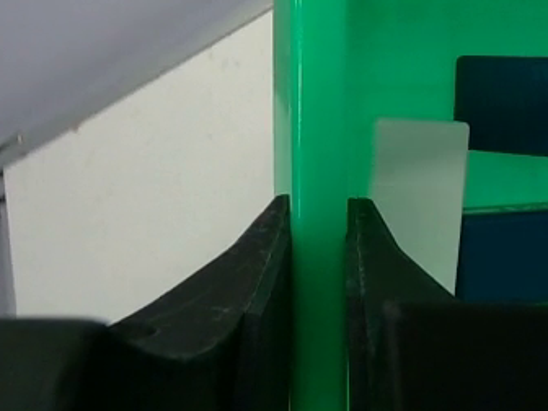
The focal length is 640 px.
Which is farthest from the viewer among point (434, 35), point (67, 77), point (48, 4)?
point (67, 77)

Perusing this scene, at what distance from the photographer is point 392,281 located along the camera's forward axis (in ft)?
0.305

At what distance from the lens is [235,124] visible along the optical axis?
0.523 m

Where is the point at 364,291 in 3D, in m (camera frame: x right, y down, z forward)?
(0.013, 0.012, 0.090)

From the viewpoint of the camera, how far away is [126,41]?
0.577 metres

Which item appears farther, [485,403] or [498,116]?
[498,116]

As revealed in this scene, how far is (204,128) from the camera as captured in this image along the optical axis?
537 mm

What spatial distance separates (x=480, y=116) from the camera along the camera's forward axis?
193 mm

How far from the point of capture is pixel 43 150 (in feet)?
2.057

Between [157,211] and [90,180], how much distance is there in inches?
3.38

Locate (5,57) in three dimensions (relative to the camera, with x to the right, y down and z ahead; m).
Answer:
(-0.228, -0.127, 0.563)

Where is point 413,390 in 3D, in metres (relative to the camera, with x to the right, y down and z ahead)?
(0.007, 0.009, 0.033)

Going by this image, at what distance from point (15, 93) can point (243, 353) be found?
592mm

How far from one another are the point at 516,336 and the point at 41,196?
2.034ft

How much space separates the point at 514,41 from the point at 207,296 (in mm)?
147

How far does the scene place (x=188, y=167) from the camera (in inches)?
21.10

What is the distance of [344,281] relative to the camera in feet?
0.395

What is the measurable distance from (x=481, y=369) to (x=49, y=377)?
0.91 inches

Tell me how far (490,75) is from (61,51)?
0.468m

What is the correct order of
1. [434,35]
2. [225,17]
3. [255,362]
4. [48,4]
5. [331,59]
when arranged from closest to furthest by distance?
[255,362]
[331,59]
[434,35]
[48,4]
[225,17]

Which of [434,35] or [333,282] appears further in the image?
[434,35]

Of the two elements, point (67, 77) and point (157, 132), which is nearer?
point (157, 132)

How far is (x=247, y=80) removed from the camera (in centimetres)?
52.8
